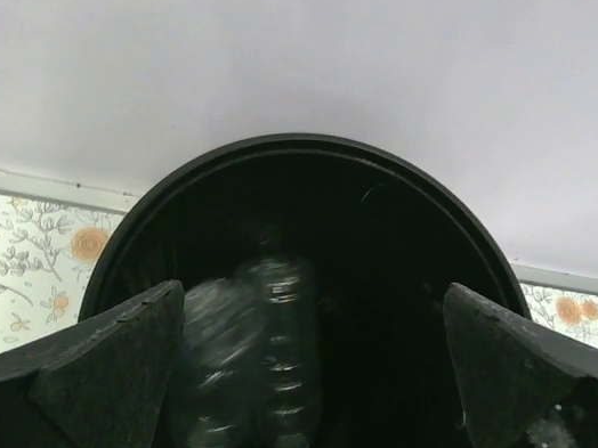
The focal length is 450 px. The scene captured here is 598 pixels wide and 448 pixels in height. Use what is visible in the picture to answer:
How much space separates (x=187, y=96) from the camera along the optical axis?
36.5cm

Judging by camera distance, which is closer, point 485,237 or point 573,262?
point 485,237

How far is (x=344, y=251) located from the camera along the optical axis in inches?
13.88

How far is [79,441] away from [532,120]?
38.0cm

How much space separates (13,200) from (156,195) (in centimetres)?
34.0

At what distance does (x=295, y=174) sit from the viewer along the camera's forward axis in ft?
0.925

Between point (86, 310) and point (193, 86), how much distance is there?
212 mm

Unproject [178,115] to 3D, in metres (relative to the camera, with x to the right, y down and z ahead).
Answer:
(-0.103, -0.093, 0.389)

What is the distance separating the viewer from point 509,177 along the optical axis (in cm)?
43.0

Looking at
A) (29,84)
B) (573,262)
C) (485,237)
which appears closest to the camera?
(485,237)

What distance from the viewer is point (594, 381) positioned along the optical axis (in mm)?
67

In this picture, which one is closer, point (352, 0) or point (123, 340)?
point (123, 340)

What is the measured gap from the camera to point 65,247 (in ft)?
1.533

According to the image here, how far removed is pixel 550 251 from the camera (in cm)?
56.9

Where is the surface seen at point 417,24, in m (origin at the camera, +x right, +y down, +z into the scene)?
(0.077, -0.129, 0.287)

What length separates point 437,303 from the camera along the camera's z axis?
0.306 meters
